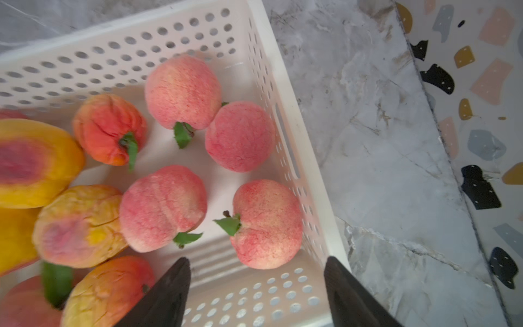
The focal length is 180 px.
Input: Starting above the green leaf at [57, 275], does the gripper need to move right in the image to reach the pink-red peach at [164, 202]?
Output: Yes.
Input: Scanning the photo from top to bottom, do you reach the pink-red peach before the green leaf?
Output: Yes.
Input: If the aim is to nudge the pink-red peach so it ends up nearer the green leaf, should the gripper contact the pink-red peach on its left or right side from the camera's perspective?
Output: Right.
